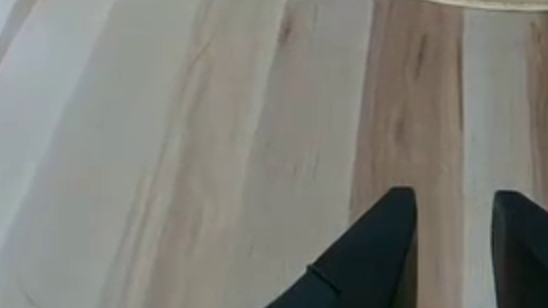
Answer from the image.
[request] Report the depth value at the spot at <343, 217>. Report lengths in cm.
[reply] 25.1
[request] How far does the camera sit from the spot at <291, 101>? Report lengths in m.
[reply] 0.290
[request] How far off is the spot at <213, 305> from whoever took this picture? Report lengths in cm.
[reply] 24.5
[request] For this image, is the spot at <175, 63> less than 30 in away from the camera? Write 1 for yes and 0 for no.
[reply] 1
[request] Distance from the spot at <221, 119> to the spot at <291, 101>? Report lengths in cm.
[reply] 3.1
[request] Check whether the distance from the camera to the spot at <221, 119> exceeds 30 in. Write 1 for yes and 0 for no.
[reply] 0
